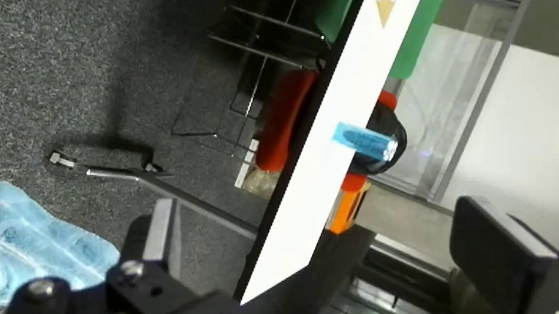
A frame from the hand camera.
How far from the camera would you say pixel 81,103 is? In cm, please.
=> 148.1 cm.
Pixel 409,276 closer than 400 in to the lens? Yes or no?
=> Yes.
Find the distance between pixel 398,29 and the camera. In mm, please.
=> 1690 mm.
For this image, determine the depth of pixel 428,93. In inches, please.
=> 135.9 in.
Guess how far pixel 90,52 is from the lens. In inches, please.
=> 56.3 in.
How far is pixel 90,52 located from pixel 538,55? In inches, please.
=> 108.8 in.
